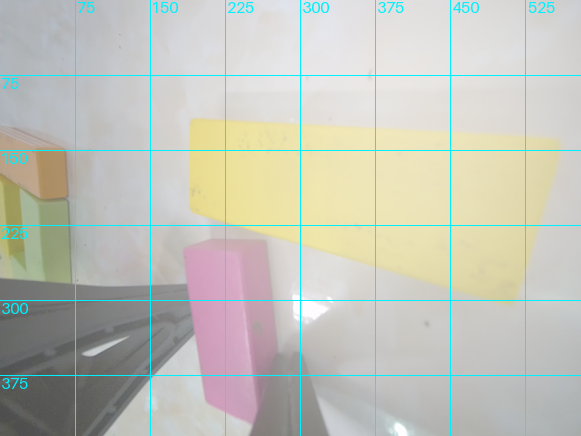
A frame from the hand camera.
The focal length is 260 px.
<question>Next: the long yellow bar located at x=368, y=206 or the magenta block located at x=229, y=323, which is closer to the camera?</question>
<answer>long yellow bar</answer>
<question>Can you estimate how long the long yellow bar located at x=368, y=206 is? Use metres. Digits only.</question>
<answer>0.09</answer>
